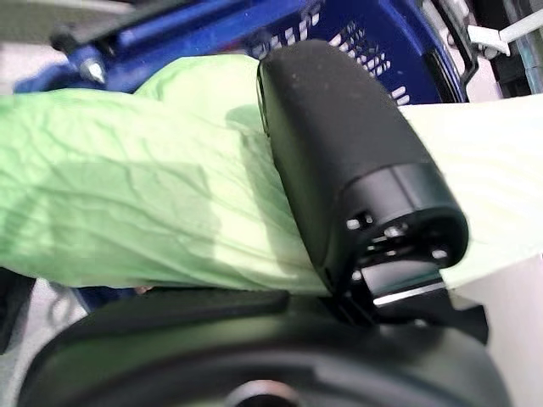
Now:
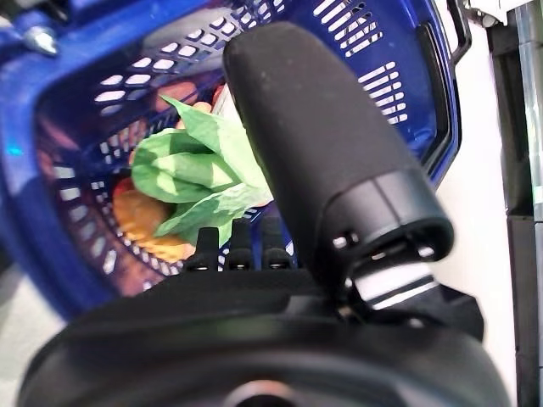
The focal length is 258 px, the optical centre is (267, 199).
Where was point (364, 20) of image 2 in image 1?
[371, 53]
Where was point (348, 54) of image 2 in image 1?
hidden
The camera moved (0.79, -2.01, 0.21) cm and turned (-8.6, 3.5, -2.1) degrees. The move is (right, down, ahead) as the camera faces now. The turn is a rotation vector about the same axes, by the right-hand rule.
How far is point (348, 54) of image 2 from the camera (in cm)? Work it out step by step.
In image 1: hidden, so can't triangulate
Depth ≈ 37.2 cm
